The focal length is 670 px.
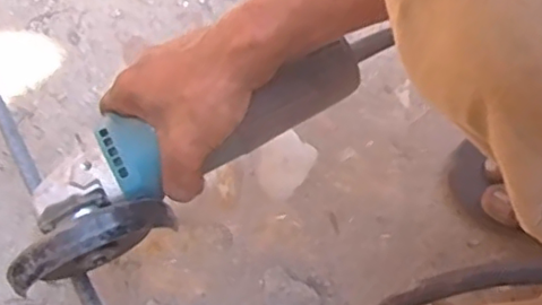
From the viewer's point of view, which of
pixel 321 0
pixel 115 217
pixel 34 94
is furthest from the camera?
pixel 34 94

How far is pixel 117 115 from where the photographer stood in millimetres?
461

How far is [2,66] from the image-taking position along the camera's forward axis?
0.646 m

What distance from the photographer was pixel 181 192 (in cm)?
44.3

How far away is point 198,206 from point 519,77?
0.467 m

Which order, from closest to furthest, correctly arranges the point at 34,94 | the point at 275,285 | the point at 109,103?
the point at 109,103
the point at 275,285
the point at 34,94

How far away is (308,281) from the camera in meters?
0.585

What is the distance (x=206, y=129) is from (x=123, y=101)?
0.069m

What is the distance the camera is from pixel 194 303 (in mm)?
586

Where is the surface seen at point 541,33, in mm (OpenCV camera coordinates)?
(64, -28, 157)

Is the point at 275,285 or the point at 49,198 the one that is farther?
the point at 275,285

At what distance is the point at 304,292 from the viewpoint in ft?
1.864

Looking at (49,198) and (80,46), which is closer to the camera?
(49,198)

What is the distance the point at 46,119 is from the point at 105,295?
0.578 feet

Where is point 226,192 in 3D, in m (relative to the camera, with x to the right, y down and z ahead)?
(-0.040, 0.037, 0.618)

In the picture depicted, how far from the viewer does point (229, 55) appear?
0.399 metres

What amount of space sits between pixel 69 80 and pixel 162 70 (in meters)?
0.247

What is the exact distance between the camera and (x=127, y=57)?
65.3 cm

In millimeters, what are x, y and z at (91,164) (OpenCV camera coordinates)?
(-118, 8, 445)

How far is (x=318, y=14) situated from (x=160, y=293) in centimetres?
30.8

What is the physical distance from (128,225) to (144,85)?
0.091 meters

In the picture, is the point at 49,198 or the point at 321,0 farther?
the point at 49,198

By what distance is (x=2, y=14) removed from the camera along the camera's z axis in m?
0.664
